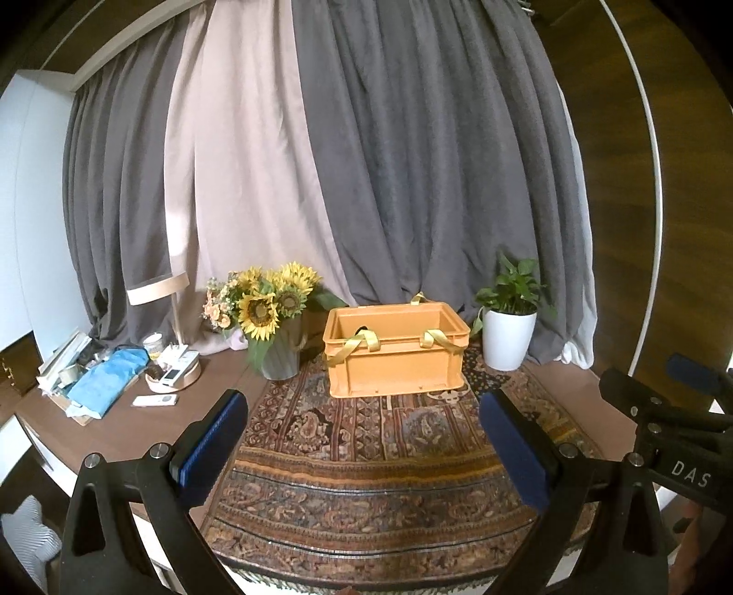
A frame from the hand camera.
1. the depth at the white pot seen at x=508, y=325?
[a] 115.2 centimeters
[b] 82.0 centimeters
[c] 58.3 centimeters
[c] 58.3 centimeters
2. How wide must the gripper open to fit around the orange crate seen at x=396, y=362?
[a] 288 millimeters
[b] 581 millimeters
[a] 288 millimeters
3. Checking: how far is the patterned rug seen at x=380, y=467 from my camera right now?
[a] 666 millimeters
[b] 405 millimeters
[b] 405 millimeters
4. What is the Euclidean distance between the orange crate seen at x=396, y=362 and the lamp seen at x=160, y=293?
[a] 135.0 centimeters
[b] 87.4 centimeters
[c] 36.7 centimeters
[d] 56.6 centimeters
[d] 56.6 centimeters
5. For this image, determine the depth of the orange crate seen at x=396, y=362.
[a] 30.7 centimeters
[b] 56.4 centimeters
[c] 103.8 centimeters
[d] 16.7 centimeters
[b] 56.4 centimeters
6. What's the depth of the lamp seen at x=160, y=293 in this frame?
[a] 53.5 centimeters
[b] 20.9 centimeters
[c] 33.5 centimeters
[a] 53.5 centimeters
